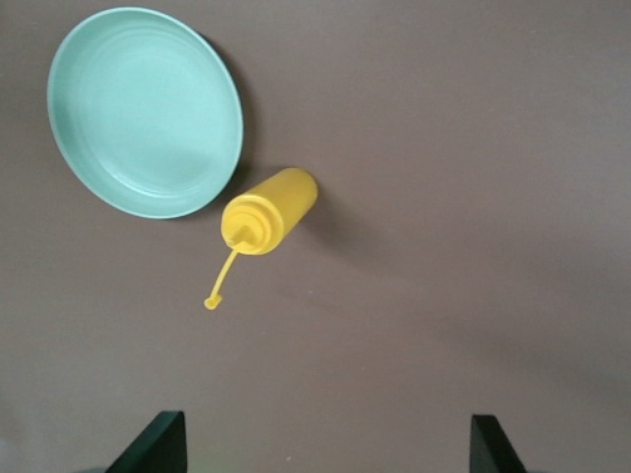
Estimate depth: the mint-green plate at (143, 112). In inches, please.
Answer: 19 in
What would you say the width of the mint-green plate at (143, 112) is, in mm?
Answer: 200 mm
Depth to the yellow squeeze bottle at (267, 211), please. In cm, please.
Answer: 36 cm
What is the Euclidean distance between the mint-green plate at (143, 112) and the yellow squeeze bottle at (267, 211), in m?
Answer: 0.23 m
